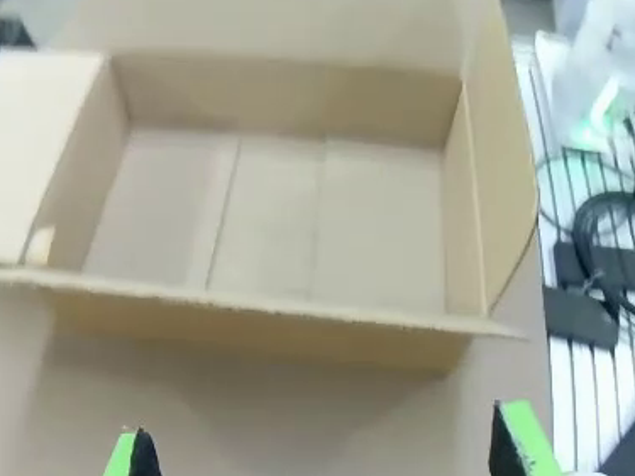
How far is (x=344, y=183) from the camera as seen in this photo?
622 millimetres

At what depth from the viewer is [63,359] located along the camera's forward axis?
19.95 inches

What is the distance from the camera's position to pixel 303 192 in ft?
2.02

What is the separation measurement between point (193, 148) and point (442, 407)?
0.37m

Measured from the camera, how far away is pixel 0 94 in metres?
0.53

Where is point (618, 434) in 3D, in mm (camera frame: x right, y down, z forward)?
(358, 226, 636)

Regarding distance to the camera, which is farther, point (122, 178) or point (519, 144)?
point (122, 178)

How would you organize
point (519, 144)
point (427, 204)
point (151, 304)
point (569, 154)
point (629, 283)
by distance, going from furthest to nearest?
point (569, 154) > point (629, 283) > point (427, 204) > point (151, 304) > point (519, 144)

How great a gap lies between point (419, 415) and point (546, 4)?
2339 millimetres

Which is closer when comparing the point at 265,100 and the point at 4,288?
the point at 4,288

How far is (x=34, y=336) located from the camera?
0.52 metres

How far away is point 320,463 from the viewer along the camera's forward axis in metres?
0.47

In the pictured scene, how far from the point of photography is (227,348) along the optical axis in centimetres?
51.8

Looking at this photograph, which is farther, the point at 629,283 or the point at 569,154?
the point at 569,154

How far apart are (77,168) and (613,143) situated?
2.474ft

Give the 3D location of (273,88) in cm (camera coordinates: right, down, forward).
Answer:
(-4.3, -15.0, 60.2)

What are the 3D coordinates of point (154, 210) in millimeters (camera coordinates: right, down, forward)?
(-162, -28, 598)

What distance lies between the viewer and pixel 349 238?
23.08 inches

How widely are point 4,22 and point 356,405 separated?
5.050 ft

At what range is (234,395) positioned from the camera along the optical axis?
500 mm

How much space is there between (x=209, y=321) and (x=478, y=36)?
338 millimetres

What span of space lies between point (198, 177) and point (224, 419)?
256mm

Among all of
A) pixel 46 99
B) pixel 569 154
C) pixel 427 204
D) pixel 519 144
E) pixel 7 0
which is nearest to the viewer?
pixel 519 144
